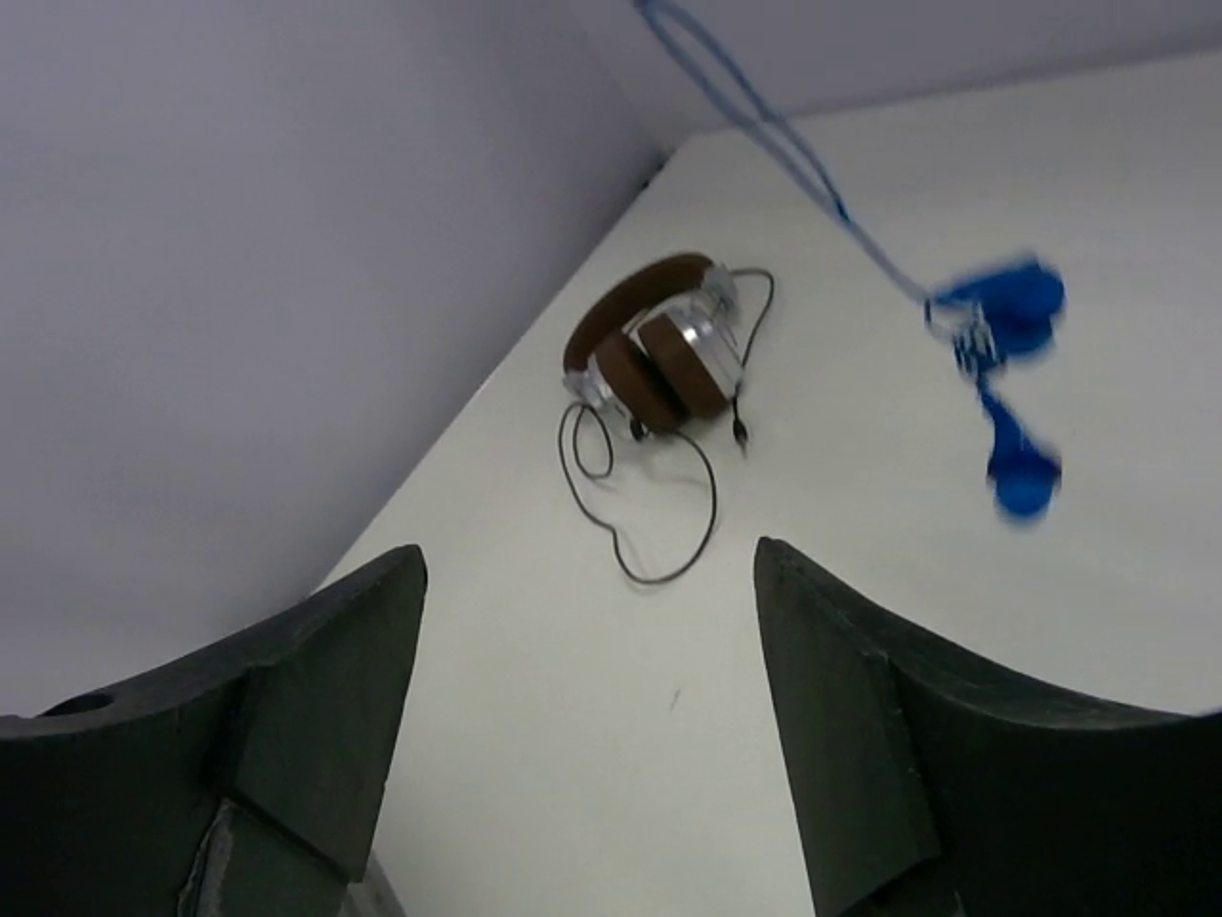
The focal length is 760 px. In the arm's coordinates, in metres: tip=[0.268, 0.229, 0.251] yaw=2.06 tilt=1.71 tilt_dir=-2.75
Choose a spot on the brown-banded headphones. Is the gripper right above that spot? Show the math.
Brown-banded headphones: pixel (659, 352)
Spot straight below the gripper: (959, 912)
Error right in the image ≈ -0.055 m
Error up in the image ≈ 0.319 m
Image right, in the arm's axes = (cos(yaw), sin(yaw)) = (cos(2.06), sin(2.06)) = (-0.470, 0.883)
Image up, in the arm's axes = (-sin(yaw), cos(yaw)) = (-0.883, -0.470)
Move = error right × image right + error up × image up = -0.055 × (-0.470, 0.883) + 0.319 × (-0.883, -0.470) = (-0.256, -0.198) m
Target = tip + move = (0.268, 0.229) + (-0.256, -0.198) = (0.012, 0.031) m
Distance to move = √((-0.256)² + (-0.198)²) = 0.324 m
Lined up (within 0.02 m)? 0.324 ≥ 0.02, so no
